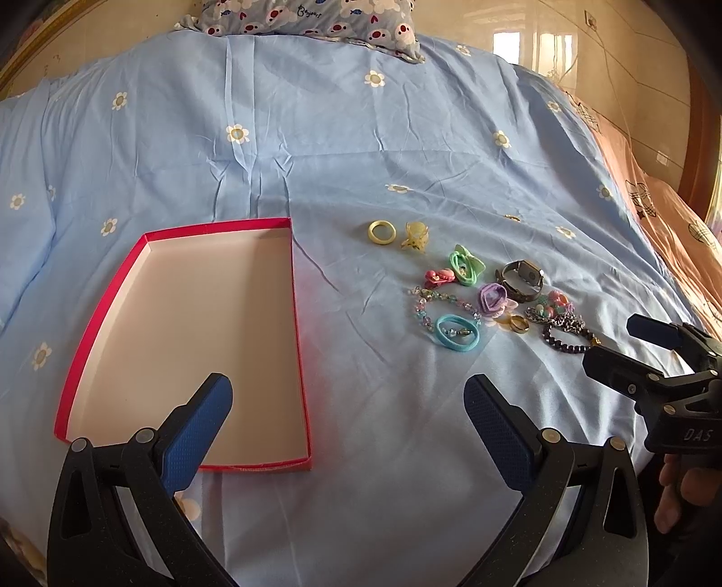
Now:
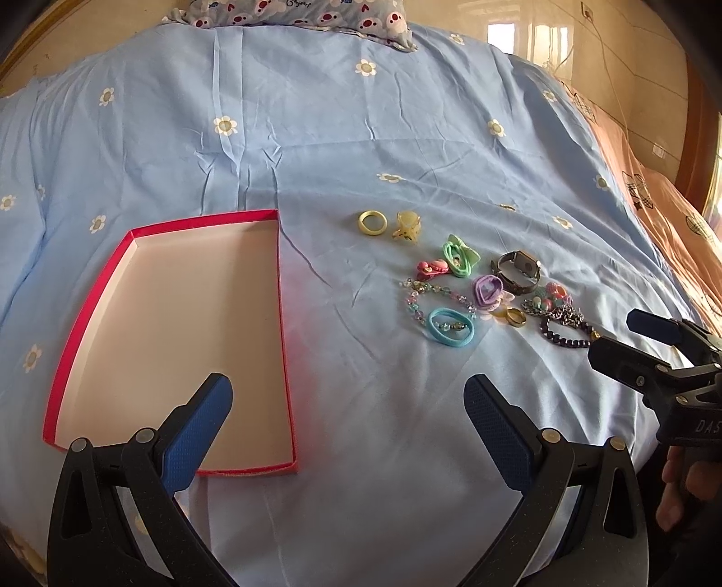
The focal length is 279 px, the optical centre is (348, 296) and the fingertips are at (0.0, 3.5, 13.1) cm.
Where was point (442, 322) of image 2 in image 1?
[449, 328]
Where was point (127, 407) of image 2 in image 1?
[137, 407]
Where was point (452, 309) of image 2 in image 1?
[458, 316]
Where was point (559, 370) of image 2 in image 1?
[560, 374]
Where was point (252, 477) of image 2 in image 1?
[267, 473]
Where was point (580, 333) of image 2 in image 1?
[580, 339]
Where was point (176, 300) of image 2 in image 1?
[191, 304]
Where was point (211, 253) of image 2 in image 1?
[226, 259]
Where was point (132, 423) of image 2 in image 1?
[140, 422]
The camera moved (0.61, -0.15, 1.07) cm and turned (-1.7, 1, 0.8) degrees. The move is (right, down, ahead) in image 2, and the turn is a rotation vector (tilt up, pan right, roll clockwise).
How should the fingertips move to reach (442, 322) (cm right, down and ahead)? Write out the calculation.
In image 1: (449, 328)
Lens distortion: small
Corrected for the turn = (449, 328) rotated by (1.7, -1, -0.8) degrees = (444, 318)
Disparity in y = 318 - 322 = -4 px, too small to triangulate
Estimated depth ≈ 23.0 cm
Right of the camera ≈ 8.2 cm
Down from the camera ≈ 2.2 cm
From the fingertips = (right, down, depth) - fingertips = (8.2, 2.2, 23.0) - (0.0, 3.5, 13.1) = (8.2, -1.3, 9.9) cm
Is that point where the fingertips would close? no
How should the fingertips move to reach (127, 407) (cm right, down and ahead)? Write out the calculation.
In image 1: (137, 407)
Lens distortion: too large to triangulate
Estimated depth ≈ 15.5 cm
Right of the camera ≈ -17.3 cm
Down from the camera ≈ 8.7 cm
From the fingertips = (right, down, depth) - fingertips = (-17.3, 8.7, 15.5) - (0.0, 3.5, 13.1) = (-17.3, 5.2, 2.4) cm
Is that point where the fingertips would close? no
